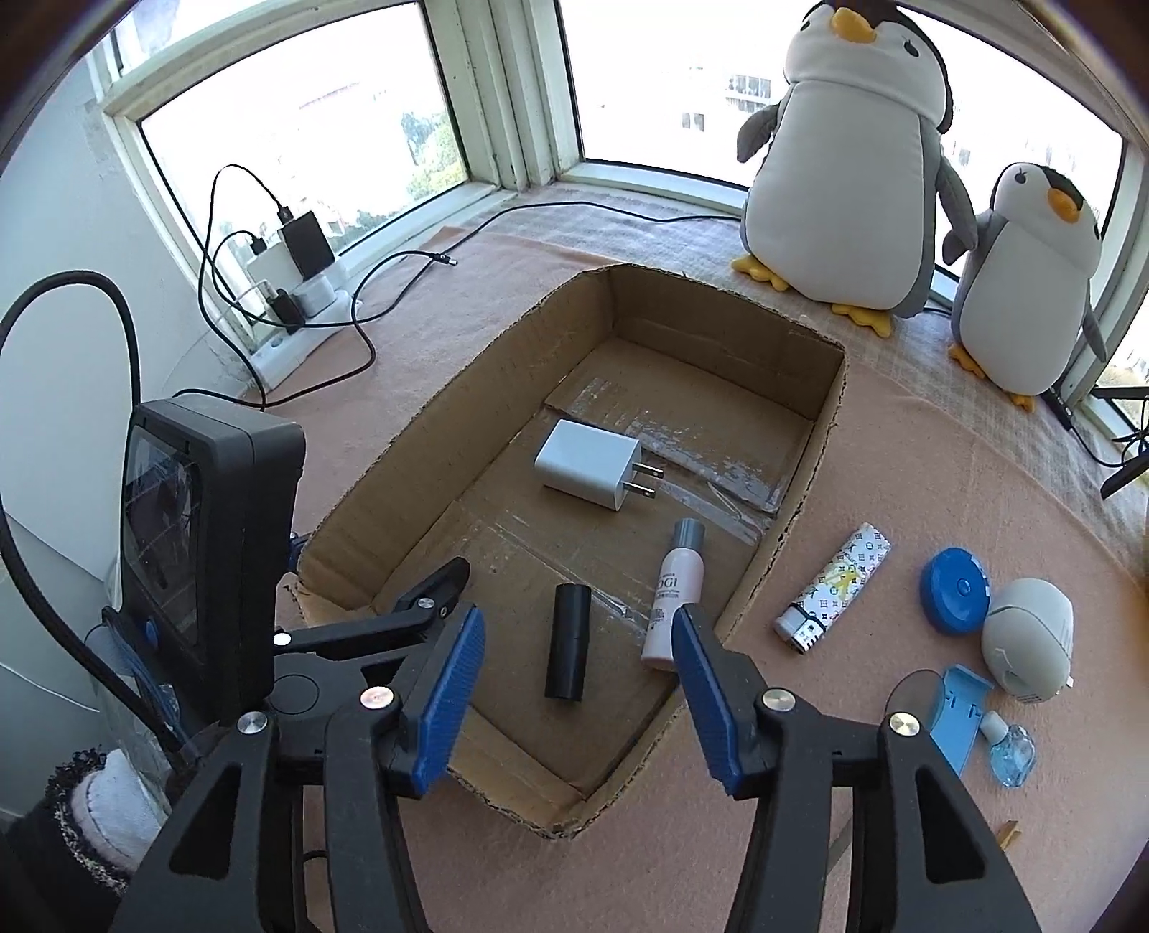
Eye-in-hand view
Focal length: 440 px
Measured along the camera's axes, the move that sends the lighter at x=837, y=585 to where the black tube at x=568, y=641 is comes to 13.2 centimeters left, 1.9 centimeters down and 0.1 centimeters back.
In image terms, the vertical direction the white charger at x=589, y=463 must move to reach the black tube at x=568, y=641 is down.
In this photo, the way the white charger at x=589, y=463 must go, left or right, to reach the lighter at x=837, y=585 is right.
